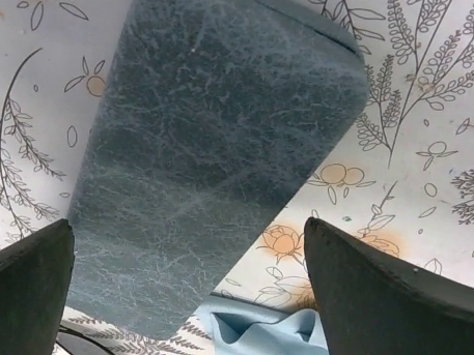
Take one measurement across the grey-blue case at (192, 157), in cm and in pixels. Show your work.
Physical size ≈ 6.3 cm
Endpoints: (97, 113), (287, 202)
Apparent size = sqrt((287 - 97)^2 + (202 - 113)^2) = 210 px
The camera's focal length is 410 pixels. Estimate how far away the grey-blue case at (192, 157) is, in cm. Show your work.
Depth = focal length * physical size / apparent size = 410 * 6.3 / 210 = 12.3 cm
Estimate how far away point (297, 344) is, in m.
0.235
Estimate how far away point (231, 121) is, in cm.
11.1
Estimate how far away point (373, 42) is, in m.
0.125
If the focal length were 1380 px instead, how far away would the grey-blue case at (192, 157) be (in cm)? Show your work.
Depth = focal length * physical size / apparent size = 1380 * 6.3 / 210 = 41.4 cm
